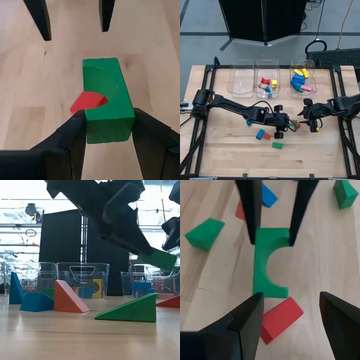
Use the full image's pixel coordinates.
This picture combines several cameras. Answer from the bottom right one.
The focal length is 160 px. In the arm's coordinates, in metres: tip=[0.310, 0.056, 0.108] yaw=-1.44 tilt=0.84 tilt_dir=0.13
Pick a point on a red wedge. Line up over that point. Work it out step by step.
Red wedge: pixel (281, 318)
Where the gripper would land: (284, 323)
Offset right in the image ~ -0.004 m
Offset up in the image ~ 0.007 m
Image right, in the arm's axes = (cos(yaw), sin(yaw)) = (cos(-1.44), sin(-1.44)) = (0.130, -0.991)
Image up, in the arm's axes = (-sin(yaw), cos(yaw)) = (0.991, 0.130)
Move = offset right * image right + offset up * image up = -0.004 * (0.130, -0.991) + 0.007 * (0.991, 0.130) = (0.006, 0.005) m
New position = tip + move = (0.310, 0.056) + (0.006, 0.005) = (0.316, 0.061) m
Length of the move = sqrt(0.006**2 + 0.005**2) = 0.008 m
Lined up already (within 0.02 m)? 0.008 < 0.02, so yes
